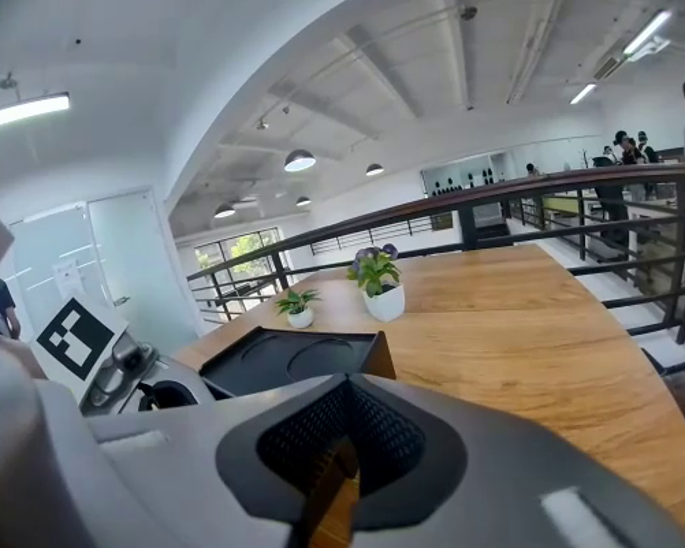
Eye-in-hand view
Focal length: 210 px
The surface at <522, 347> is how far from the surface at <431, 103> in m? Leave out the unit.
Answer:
6.08
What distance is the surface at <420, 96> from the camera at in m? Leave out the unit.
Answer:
3.72
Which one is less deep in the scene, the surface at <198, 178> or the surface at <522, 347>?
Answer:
surface at <522, 347>
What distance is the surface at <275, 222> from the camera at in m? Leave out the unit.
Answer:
6.42
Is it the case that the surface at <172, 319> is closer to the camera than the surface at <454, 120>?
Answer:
yes
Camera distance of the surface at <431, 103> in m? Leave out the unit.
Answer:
4.00
